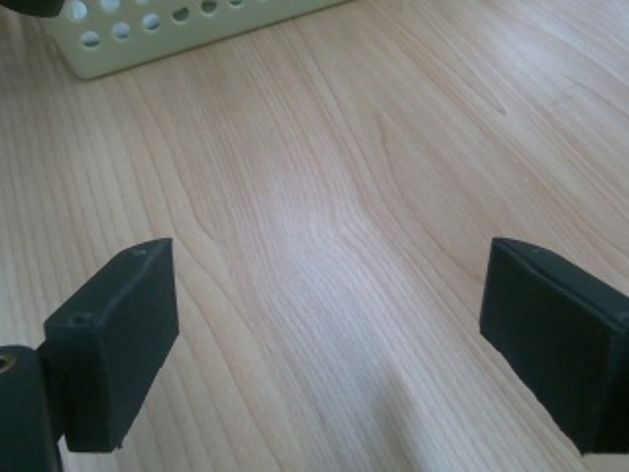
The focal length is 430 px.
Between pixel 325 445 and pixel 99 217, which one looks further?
pixel 99 217

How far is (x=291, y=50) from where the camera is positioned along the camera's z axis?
232 mm

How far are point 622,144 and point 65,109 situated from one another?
268mm

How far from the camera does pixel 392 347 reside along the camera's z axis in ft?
0.506

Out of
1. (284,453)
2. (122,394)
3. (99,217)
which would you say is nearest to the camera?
(122,394)

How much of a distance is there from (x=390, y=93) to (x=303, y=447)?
167 millimetres

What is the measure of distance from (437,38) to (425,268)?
14.4 cm

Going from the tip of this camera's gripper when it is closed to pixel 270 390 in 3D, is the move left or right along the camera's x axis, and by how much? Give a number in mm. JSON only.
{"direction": "left", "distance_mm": 19}

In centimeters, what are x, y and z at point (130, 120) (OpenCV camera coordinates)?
(-8.9, -5.6, 20.2)

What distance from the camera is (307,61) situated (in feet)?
0.747

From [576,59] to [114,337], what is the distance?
0.266m

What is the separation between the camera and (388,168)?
7.64 inches

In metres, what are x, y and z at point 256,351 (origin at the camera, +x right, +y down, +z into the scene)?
(-0.021, 0.041, 0.151)

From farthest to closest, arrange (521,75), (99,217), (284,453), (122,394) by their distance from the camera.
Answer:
(521,75) > (99,217) > (284,453) > (122,394)

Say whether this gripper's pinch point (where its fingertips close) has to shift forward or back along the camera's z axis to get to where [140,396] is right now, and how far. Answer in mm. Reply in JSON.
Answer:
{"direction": "back", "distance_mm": 36}

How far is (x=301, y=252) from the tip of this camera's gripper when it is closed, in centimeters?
5.9

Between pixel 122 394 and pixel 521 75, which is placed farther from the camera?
pixel 521 75

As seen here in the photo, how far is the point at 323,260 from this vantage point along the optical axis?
0.558 feet

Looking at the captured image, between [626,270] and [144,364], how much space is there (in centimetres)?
18.2

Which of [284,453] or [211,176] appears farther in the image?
[211,176]

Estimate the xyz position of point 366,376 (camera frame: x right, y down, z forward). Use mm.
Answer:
(18, 49, 149)

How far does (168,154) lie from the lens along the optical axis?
193 millimetres

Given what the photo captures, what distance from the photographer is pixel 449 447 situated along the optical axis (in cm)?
13.9

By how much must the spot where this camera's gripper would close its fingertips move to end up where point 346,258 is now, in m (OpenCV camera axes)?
(0.009, 0.003, 0.058)

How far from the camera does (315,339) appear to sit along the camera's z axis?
15.4 centimetres

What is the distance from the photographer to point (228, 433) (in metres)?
0.138

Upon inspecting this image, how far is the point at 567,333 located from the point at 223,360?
4.31 inches
